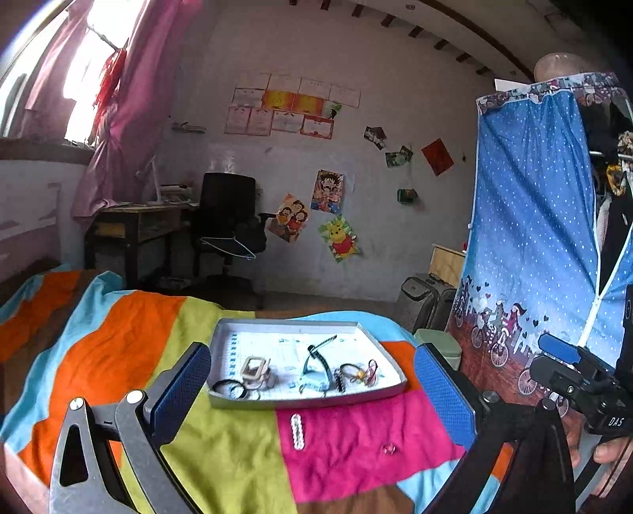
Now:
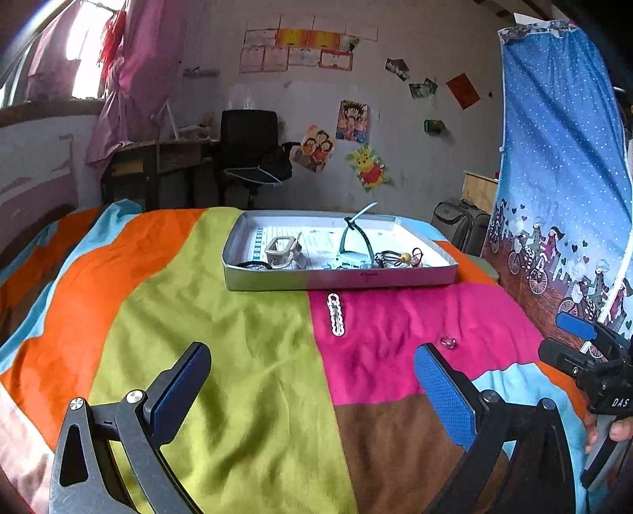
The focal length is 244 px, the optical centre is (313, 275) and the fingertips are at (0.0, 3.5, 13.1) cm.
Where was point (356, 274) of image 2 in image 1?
[315, 401]
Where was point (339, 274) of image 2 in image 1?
[300, 401]
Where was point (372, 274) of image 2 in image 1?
[328, 399]
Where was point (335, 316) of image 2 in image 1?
[297, 433]
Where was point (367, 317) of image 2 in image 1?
[323, 433]
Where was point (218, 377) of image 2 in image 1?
[212, 481]
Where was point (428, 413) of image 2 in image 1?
[363, 506]
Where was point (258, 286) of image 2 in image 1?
[236, 407]
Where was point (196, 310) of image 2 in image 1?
[188, 428]
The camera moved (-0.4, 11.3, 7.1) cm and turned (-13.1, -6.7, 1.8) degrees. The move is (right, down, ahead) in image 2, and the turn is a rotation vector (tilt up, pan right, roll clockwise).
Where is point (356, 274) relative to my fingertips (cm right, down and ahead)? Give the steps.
In image 1: (315, 401)
Lens distortion: too large to triangulate
Depth by eye: about 30.9 cm
Right of the camera: about 5.6 cm
Down from the camera: about -0.1 cm
Offset = (right, down, depth) - fingertips = (5.6, -0.1, 30.9) - (0.0, 3.5, 13.1) = (5.6, -3.6, 17.8) cm
Would the fingertips close on that exact spot? no
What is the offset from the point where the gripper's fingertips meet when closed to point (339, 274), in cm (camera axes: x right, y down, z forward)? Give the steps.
In image 1: (300, 401)
Lens distortion: too large to triangulate
Depth by eye: about 30.5 cm
Right of the camera = (x - centre x) * depth / focal length = (339 - 313) * 30.5 / 244 = 3.2 cm
Down from the camera = (y - centre y) * depth / focal length = (274 - 275) * 30.5 / 244 = -0.1 cm
Offset = (right, down, depth) - fingertips = (3.2, -0.1, 30.5) - (0.0, 3.5, 13.1) = (3.2, -3.6, 17.4) cm
Would the fingertips close on that exact spot? no
